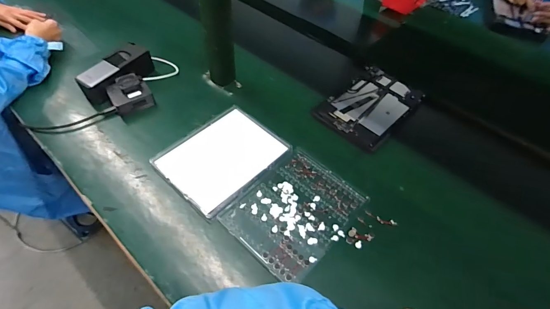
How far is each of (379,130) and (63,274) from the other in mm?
1227

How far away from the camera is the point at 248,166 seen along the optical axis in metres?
0.833

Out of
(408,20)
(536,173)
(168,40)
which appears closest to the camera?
(536,173)

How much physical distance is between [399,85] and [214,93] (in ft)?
1.459

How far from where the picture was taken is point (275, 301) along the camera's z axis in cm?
37.0

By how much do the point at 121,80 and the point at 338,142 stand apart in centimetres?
46.9

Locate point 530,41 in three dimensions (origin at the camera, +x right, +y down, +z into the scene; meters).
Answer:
(0.796, -0.353, 0.961)

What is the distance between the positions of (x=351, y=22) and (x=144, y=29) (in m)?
1.228

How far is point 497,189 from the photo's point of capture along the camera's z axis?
0.855m

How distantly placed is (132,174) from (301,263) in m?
0.341

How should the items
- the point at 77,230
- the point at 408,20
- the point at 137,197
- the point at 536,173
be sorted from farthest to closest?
1. the point at 77,230
2. the point at 408,20
3. the point at 536,173
4. the point at 137,197

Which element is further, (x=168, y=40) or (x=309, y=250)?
(x=168, y=40)

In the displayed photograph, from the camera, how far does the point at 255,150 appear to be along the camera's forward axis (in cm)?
83.1

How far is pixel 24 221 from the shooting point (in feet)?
4.242

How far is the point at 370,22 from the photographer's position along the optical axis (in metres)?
1.086

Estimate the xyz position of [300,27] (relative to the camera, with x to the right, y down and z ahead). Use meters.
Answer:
(0.075, -0.370, 0.895)

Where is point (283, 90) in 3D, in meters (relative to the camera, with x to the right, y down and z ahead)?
(0.020, -0.151, 0.724)

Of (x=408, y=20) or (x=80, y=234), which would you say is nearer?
(x=408, y=20)

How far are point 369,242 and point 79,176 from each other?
509 mm

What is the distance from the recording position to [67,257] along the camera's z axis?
1181 mm

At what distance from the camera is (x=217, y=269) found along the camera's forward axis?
18.62 inches

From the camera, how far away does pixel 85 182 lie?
0.537 m

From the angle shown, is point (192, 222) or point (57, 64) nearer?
point (192, 222)
